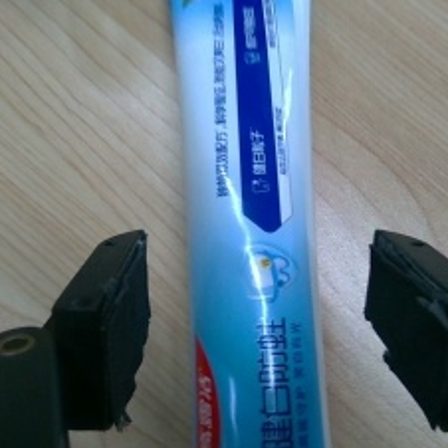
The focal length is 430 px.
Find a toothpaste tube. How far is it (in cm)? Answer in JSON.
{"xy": [248, 246], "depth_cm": 12.0}
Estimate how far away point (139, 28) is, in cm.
17.6
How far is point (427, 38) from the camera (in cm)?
16.6
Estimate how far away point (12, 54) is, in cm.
17.8
